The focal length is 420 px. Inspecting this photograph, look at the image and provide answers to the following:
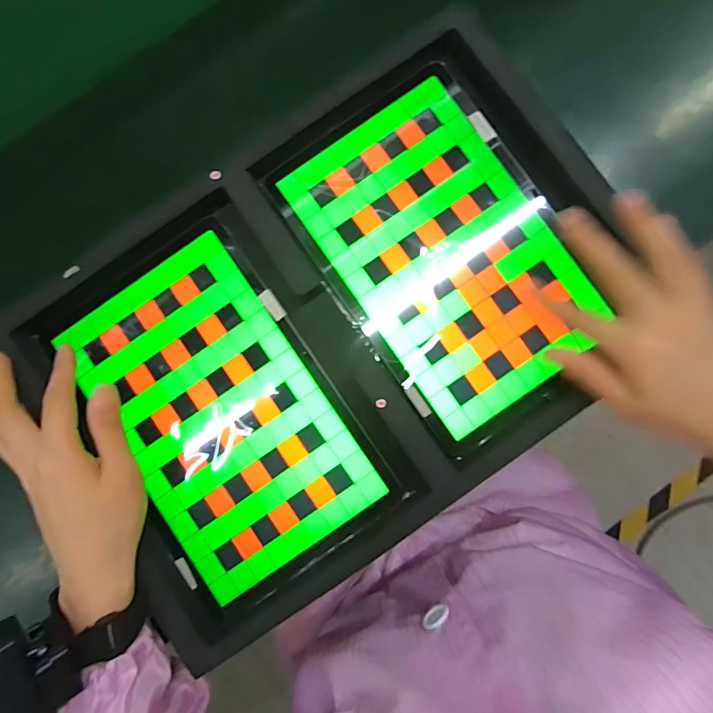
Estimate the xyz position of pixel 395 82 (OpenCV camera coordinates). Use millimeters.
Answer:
(29, -209, 316)

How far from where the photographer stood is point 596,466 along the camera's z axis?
3.848 feet

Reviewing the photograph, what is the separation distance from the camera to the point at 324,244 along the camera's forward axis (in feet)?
1.02

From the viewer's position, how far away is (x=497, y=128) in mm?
312

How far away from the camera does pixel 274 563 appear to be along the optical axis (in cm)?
30.9

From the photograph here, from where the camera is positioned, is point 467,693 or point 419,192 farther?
point 419,192

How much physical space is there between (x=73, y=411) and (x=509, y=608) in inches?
11.65

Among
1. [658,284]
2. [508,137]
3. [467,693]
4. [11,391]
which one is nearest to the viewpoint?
[467,693]

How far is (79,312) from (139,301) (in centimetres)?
4.7

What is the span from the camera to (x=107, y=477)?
0.27 meters

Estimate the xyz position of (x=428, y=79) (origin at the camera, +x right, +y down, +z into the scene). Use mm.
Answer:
(55, -212, 317)

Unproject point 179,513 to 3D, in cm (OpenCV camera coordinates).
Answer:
(-12.9, 11.4, 31.1)

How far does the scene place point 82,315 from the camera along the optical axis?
0.32 meters

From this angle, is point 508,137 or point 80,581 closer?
point 80,581

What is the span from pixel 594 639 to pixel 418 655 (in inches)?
3.78

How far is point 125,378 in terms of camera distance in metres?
0.32

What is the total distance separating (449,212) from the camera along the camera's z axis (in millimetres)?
313

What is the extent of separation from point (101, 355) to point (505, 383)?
0.990 ft

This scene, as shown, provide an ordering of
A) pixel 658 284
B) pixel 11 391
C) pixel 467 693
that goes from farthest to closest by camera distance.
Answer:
pixel 11 391
pixel 658 284
pixel 467 693

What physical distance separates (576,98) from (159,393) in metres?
1.19

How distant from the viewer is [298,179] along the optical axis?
0.32 metres

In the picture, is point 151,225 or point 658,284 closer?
point 658,284

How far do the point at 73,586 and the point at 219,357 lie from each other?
6.58 inches
